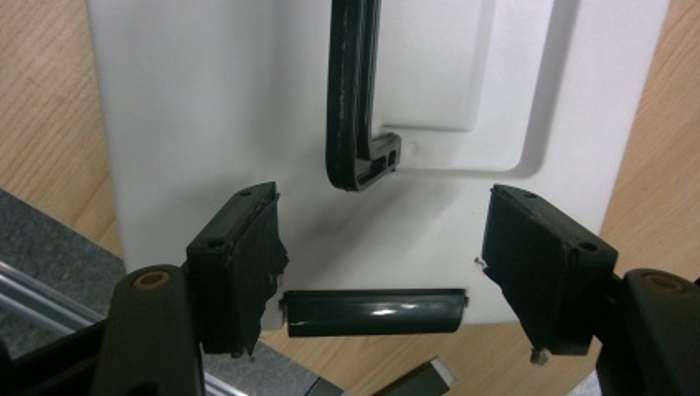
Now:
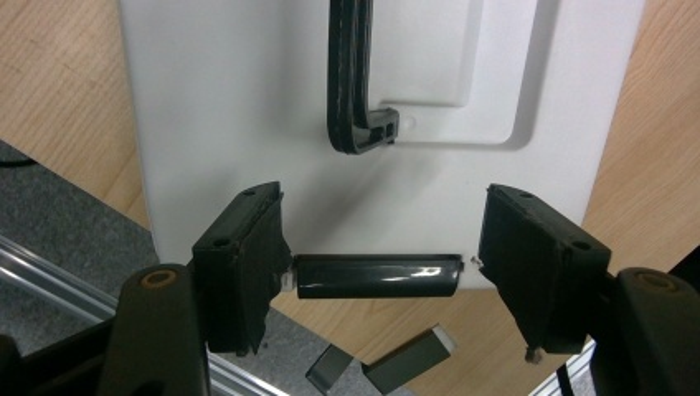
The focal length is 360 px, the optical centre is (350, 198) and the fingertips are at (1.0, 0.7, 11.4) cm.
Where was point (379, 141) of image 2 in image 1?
[381, 173]
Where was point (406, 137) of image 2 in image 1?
[409, 164]
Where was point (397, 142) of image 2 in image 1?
[398, 170]
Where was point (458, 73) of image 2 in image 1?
[465, 95]
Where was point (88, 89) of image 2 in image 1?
[55, 106]
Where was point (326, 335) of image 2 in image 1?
[317, 370]
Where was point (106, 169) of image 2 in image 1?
[75, 193]
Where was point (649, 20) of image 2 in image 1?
[661, 39]
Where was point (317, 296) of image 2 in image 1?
[309, 334]
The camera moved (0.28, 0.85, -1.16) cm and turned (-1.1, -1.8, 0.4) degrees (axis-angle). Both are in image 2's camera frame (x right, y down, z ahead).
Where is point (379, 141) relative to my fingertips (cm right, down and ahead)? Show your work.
Same point in image 1: (381, 173)
Lens distortion: small
Corrected for the turn = (381, 173) rotated by (1.1, 1.8, -0.4) degrees = (392, 166)
Parallax in y = 166 - 141 = 25 px
Pixels from centre = 166 - 198 = -32 px
Depth = (focal length * move down - pixels from centre * move ahead) / parallax = (360 * 0.85 - (-32) * (-1.16)) / 25 = (306 - 37.12) / 25 = 268.88 / 25 = 10.8 cm
Right of the camera = (x - centre x) * depth / focal length = (379 - 350) * 10.8 / 360 = 0.9 cm
Down from the camera = (y - centre y) * depth / focal length = (141 - 198) * 10.8 / 360 = -1.7 cm
From the fingertips = (right, down, depth) - fingertips = (0.9, -1.7, 10.8) - (1.0, 0.7, 11.4) = (-0.1, -2.4, -0.6) cm
If I closed now, would that point be between the fingertips? no
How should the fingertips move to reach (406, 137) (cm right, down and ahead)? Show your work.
Same point in image 1: (409, 164)
Lens distortion: small
Corrected for the turn = (409, 164) rotated by (1.1, 1.8, -0.4) degrees = (421, 156)
Parallax in y = 156 - 137 = 19 px
Pixels from centre = 156 - 198 = -42 px
Depth = (focal length * move down - pixels from centre * move ahead) / parallax = (360 * 0.85 - (-42) * (-1.16)) / 19 = (306 - 48.72) / 19 = 257.28 / 19 = 13.5 cm
Right of the camera = (x - centre x) * depth / focal length = (406 - 350) * 13.5 / 360 = 2.1 cm
Down from the camera = (y - centre y) * depth / focal length = (137 - 198) * 13.5 / 360 = -2.3 cm
From the fingertips = (right, down, depth) - fingertips = (2.1, -2.3, 13.5) - (1.0, 0.7, 11.4) = (1.1, -3.0, 2.1) cm
If I closed now, would that point be between the fingertips? no
